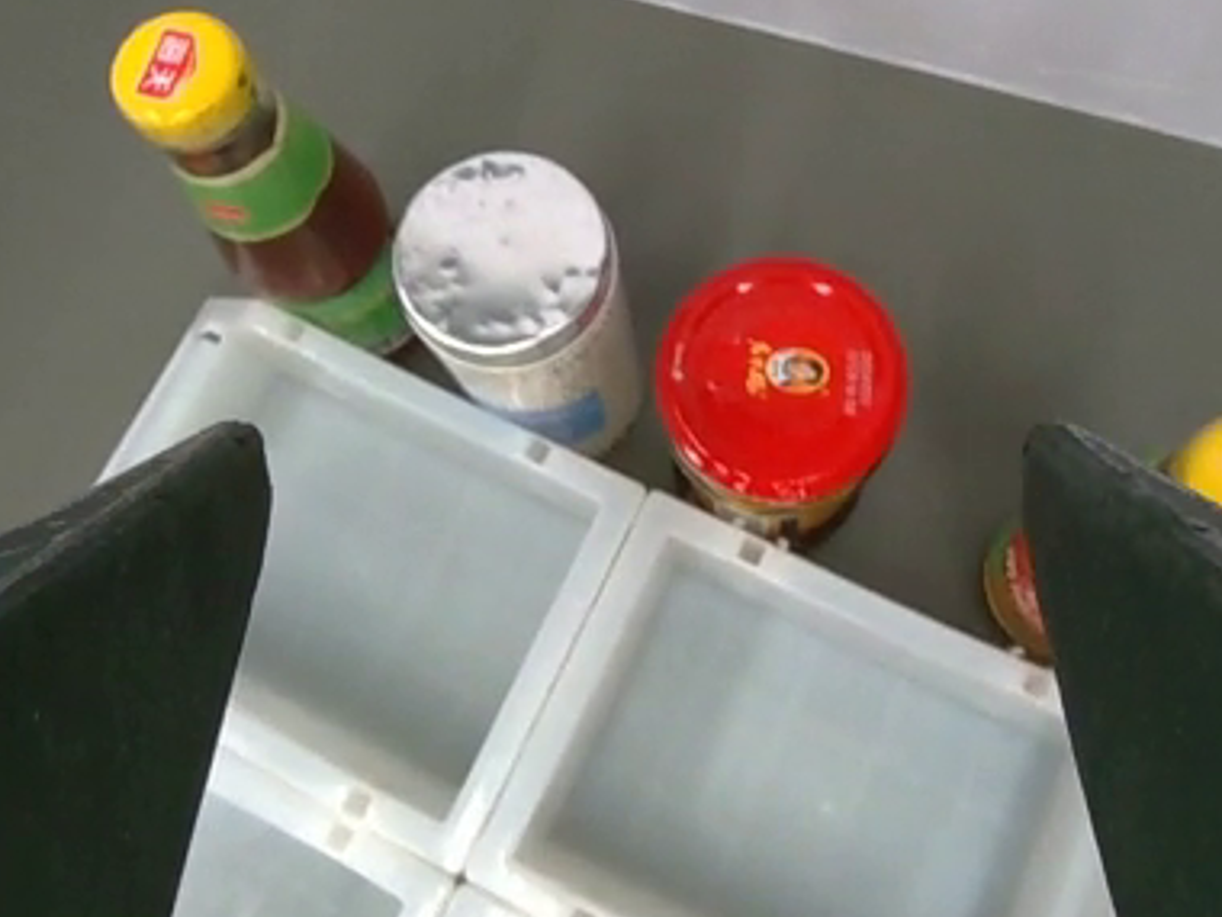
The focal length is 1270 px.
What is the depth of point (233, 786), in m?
0.356
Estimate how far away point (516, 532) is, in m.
0.452
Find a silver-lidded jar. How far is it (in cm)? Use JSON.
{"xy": [506, 255], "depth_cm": 32.9}
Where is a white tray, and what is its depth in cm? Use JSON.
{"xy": [442, 542], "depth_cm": 45.2}
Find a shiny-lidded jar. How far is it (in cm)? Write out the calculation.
Pixel: (779, 381)
Endpoints: (667, 338), (889, 449)
Size in the image = √((889 − 667)² + (449 − 338)²) = 248 px
Actual size ≈ 6.4 cm
Depth = focal length × actual size / size in the image = 1270 × 6.4 / 248 = 32.8 cm
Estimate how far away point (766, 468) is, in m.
0.323
